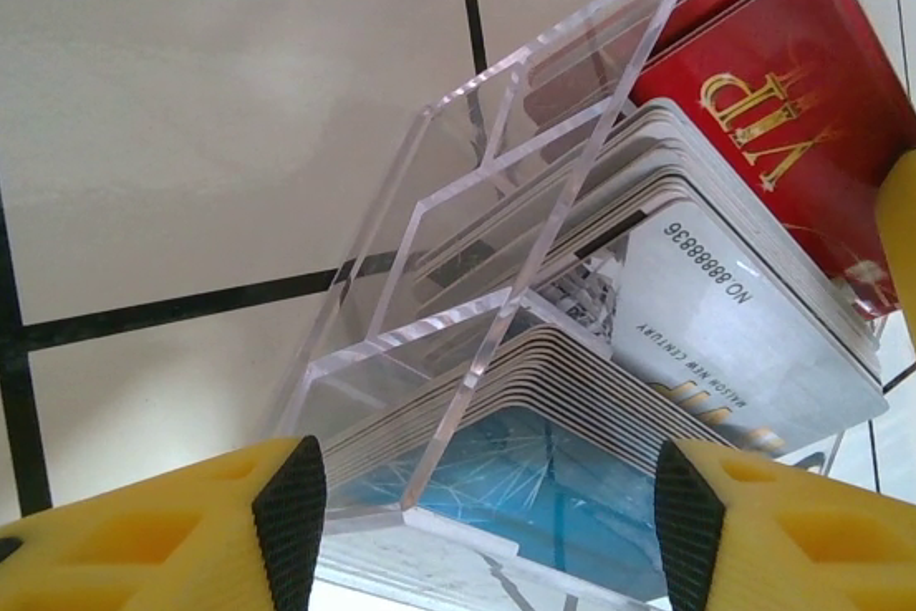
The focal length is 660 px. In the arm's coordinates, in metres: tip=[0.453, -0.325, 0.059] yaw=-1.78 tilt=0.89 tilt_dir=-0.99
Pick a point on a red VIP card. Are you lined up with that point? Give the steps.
Red VIP card: pixel (776, 81)
Spot straight below the gripper: (490, 469)
Gap right in the picture ≈ 0.037 m
Gap up in the picture ≈ 0.059 m
Picture right, in the arm's axes = (cos(yaw), sin(yaw)) = (cos(-1.78), sin(-1.78)) = (-0.208, -0.978)
Picture up, in the arm's axes = (-sin(yaw), cos(yaw)) = (0.978, -0.208)
Move = gap right * picture right + gap up * picture up = 0.037 * (-0.208, -0.978) + 0.059 * (0.978, -0.208) = (0.050, -0.048) m
New position = tip + move = (0.453, -0.325) + (0.050, -0.048) = (0.503, -0.373) m
Length of the move = sqrt(0.050^2 + (-0.048)^2) = 0.069 m
Lined up (within 0.02 m)? 0.069 >= 0.02, so no
